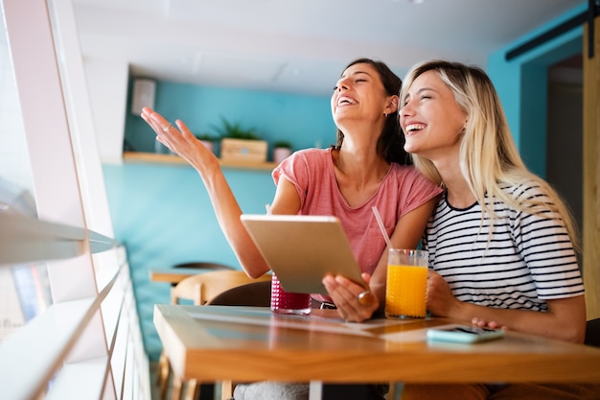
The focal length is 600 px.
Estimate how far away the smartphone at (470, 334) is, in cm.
92.7
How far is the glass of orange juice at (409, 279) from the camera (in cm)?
123.7
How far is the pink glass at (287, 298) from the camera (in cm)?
127.7
